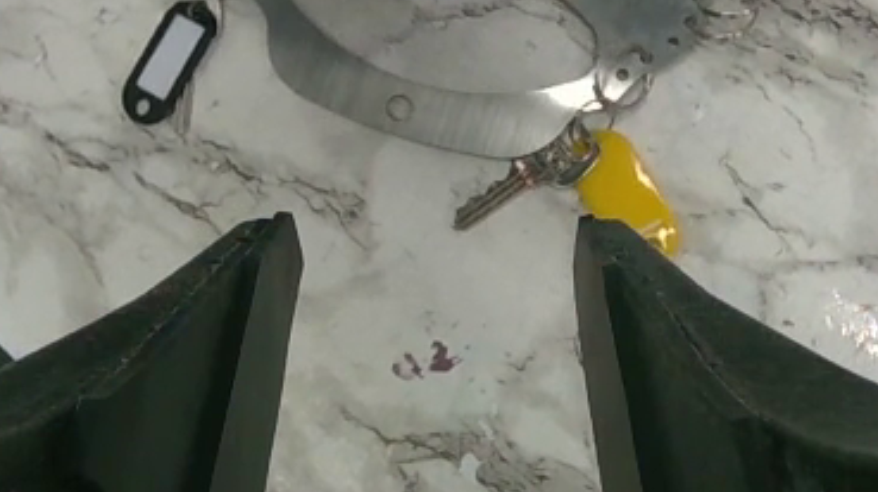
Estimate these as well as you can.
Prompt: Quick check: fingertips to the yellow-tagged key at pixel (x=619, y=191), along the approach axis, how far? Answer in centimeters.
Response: 9.3 cm.

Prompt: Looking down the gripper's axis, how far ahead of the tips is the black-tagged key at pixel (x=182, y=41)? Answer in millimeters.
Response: 160 mm.

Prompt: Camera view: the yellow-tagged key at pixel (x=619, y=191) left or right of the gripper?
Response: Right.

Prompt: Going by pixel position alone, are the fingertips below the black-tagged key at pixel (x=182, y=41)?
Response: Yes.

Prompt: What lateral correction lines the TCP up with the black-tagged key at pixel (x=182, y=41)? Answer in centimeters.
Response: Left by 9.7 cm.

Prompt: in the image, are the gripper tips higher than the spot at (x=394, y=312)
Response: Yes.

